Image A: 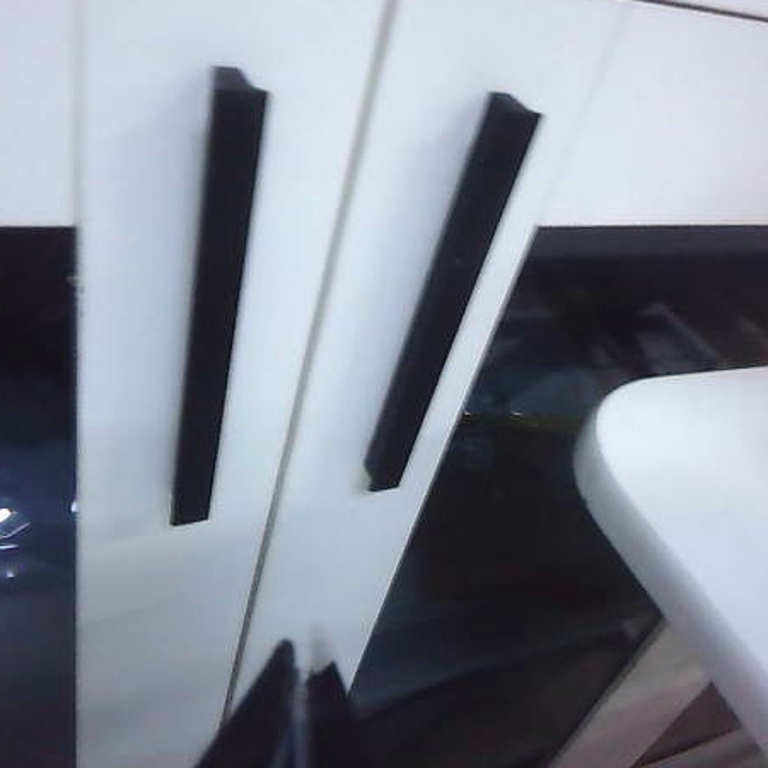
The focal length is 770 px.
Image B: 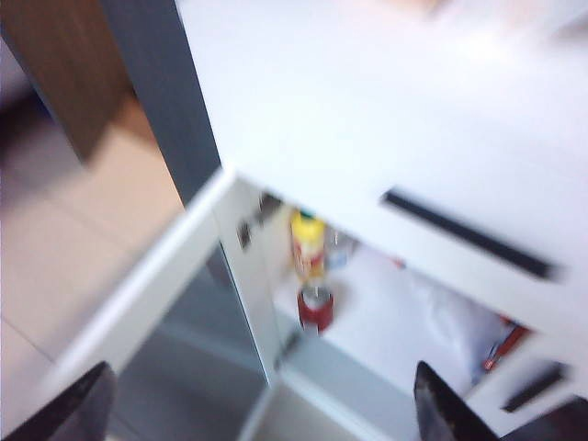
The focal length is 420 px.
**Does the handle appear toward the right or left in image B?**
right

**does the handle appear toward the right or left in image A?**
right

